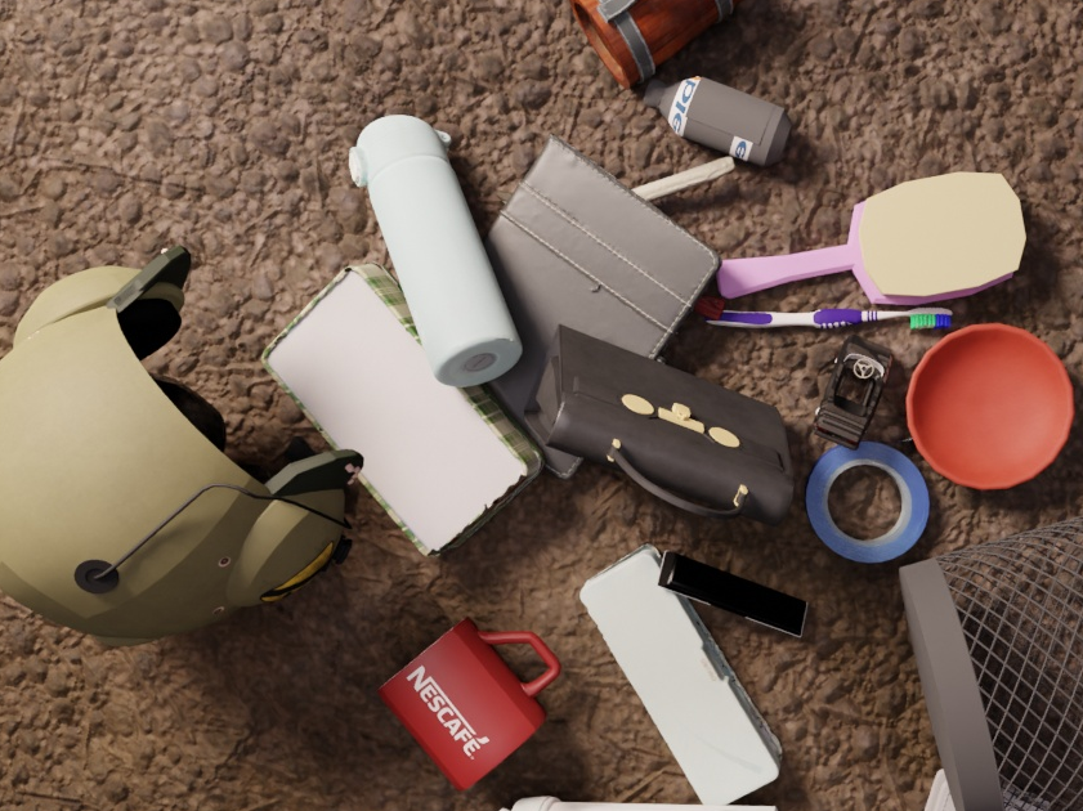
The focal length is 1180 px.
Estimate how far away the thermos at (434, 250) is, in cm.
85.2
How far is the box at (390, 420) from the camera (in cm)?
88.0
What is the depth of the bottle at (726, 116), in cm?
87.8
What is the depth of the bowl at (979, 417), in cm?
88.2
